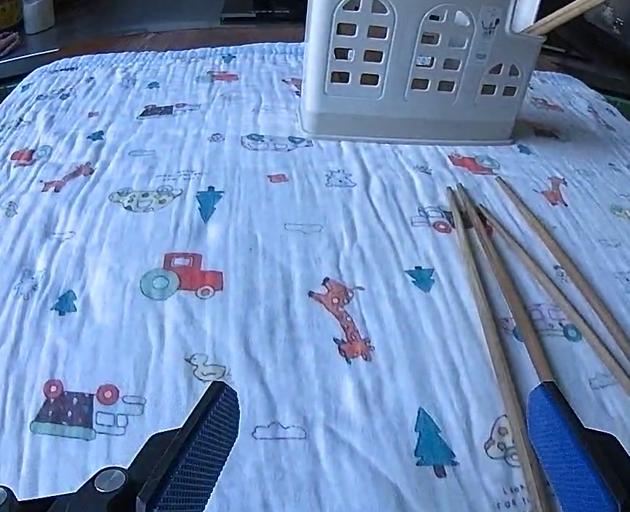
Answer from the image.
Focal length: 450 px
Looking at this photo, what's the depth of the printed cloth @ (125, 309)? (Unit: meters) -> approx. 0.217 m
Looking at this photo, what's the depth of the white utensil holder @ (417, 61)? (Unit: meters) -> approx. 0.306 m
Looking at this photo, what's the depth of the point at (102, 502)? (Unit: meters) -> approx. 0.067 m
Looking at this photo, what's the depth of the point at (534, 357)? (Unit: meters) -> approx. 0.199 m
